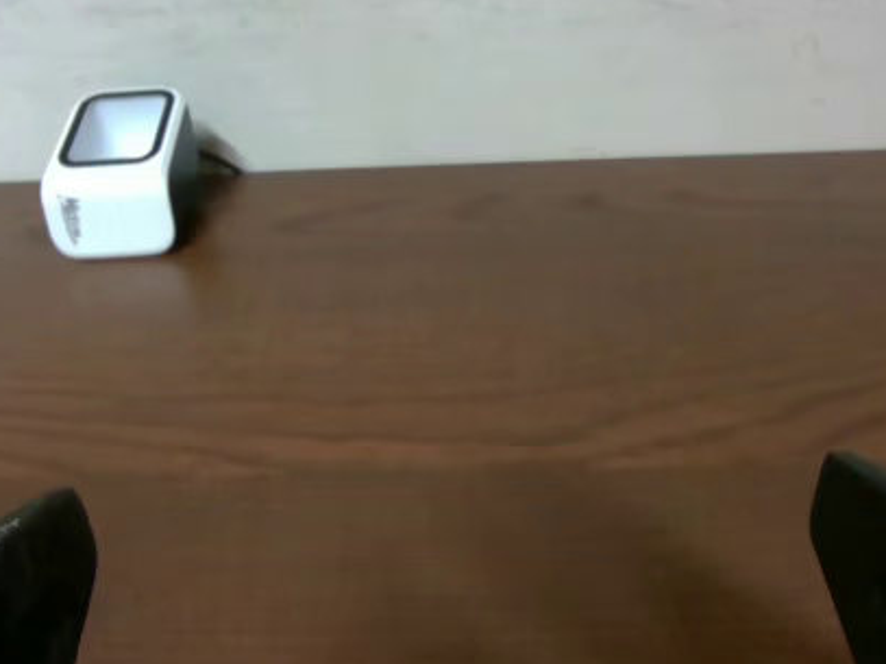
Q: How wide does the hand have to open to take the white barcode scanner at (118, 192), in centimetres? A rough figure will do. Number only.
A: 10
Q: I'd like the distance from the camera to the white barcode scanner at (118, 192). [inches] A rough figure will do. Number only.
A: 19
